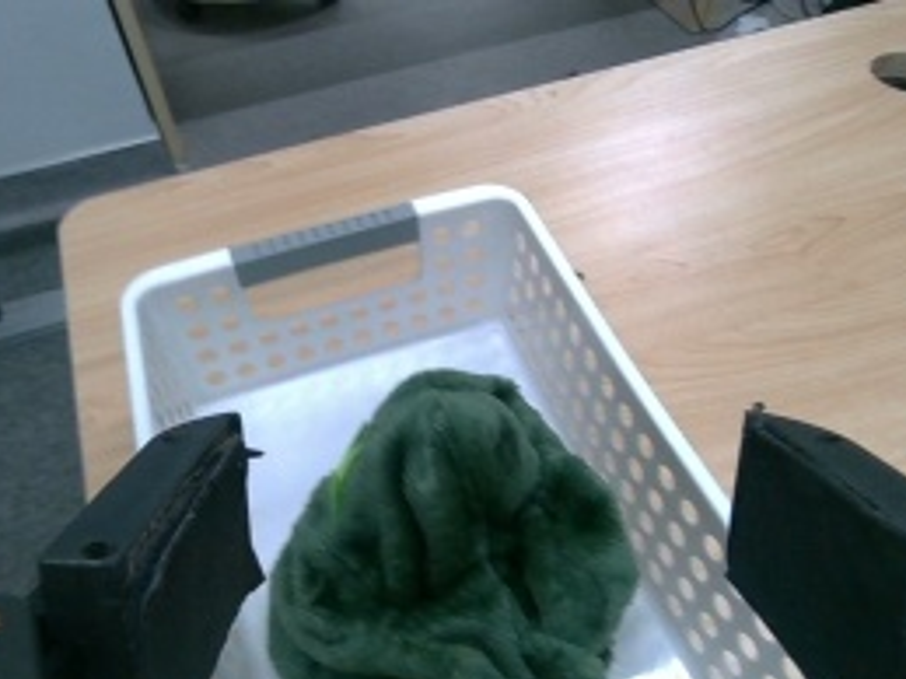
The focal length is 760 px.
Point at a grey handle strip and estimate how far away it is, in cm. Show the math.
Location: (372, 232)
Endpoints: (236, 269), (414, 219)
Span in pixels = sqrt((414 - 236)^2 + (269 - 219)^2) = 185 px
True span: about 7.7 cm
Distance from the camera = focal length * true span / span in pixels = 760 * 7.7 / 185 = 31.6 cm
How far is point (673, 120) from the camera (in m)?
0.476
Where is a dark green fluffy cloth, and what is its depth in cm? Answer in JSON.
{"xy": [453, 589], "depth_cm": 22.1}
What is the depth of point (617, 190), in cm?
43.9
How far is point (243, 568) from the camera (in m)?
0.097
